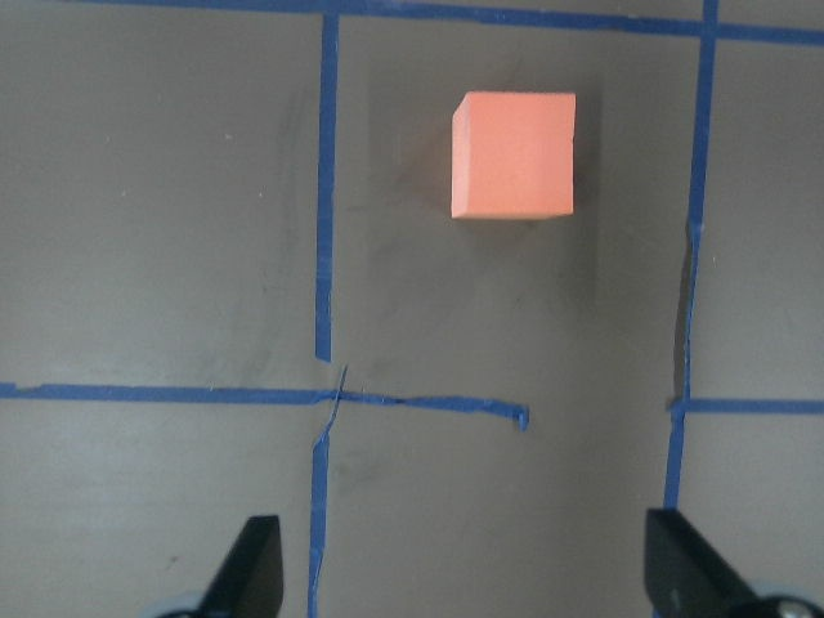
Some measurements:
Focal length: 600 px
Q1. Question for the scene: gripper goes 74 mm ahead in its facing direction — is the orange block at pixel (510,135) still beyond it? Answer yes or no.
A1. Yes.

Q2. what correction lines the end effector up with the orange block at pixel (510,135)? horizontal and vertical
Measure in mm.
A2. 36 to the right / 133 up

